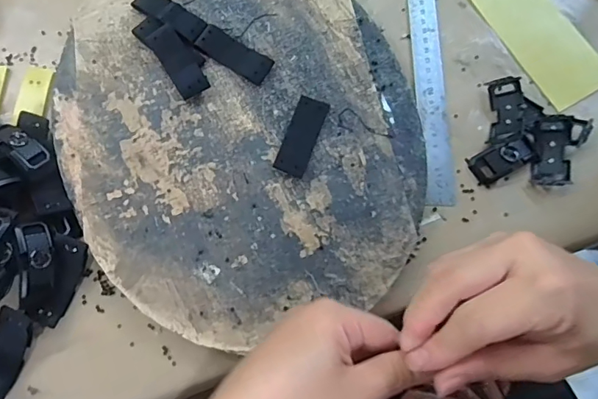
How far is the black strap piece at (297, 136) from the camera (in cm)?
35.9
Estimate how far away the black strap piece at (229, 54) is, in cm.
38.2
